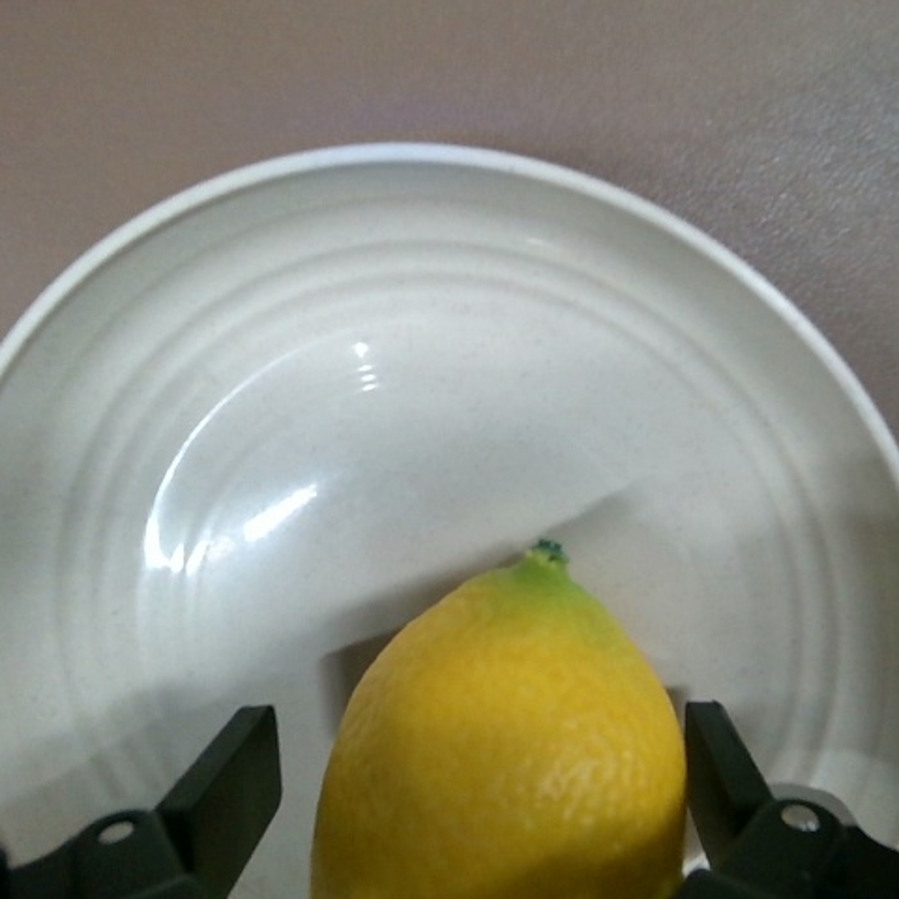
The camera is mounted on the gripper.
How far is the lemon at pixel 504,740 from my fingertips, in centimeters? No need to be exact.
6
